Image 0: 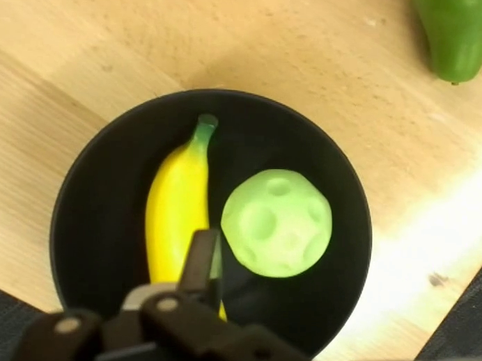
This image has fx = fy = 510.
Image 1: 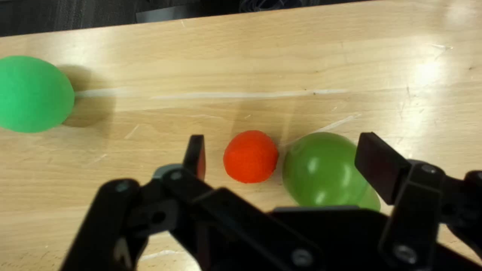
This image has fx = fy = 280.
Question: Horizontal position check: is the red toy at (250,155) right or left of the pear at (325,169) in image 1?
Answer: left

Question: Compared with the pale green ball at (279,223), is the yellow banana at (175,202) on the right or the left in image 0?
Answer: left

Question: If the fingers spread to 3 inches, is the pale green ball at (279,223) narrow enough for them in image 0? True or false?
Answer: true

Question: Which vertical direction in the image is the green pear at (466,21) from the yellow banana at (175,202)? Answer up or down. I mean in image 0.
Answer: up

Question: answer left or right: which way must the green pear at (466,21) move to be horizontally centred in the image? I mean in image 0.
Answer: left

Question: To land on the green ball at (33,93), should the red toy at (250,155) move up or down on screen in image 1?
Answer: up

